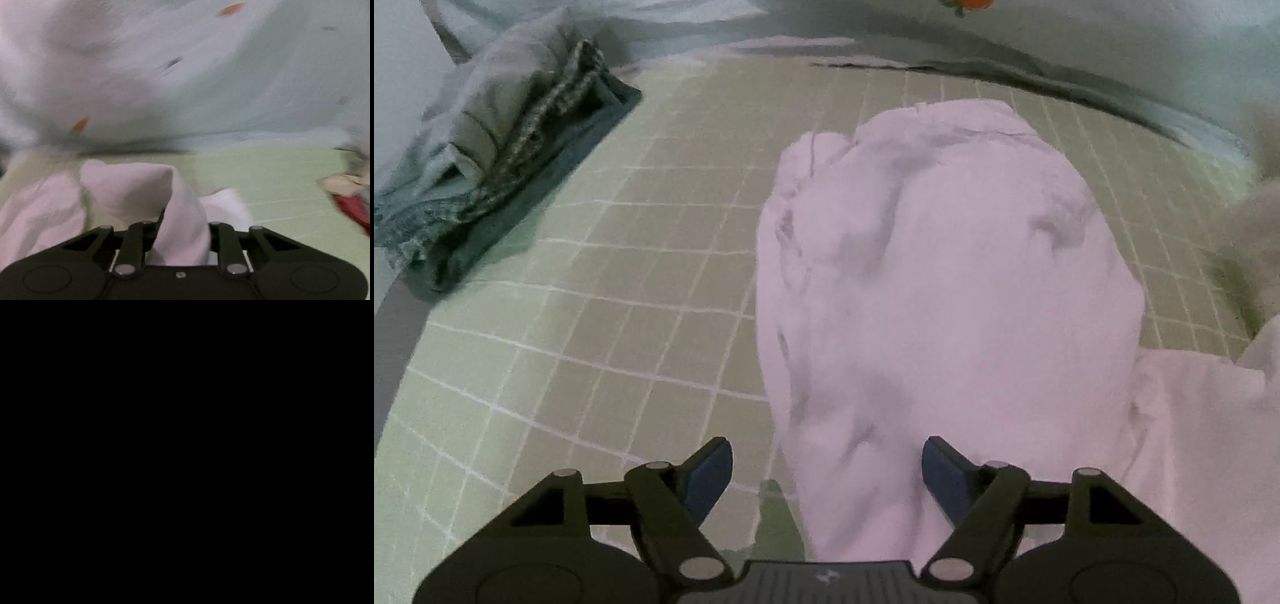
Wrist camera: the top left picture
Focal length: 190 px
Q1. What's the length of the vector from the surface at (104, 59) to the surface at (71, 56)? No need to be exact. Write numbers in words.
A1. ten centimetres

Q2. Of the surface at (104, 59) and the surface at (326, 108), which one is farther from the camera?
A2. the surface at (326, 108)

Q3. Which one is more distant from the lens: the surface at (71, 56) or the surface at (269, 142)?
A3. the surface at (269, 142)

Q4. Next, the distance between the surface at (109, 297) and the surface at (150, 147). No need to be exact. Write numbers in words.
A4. fifty centimetres

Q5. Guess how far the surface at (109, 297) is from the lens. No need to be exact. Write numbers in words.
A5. four centimetres

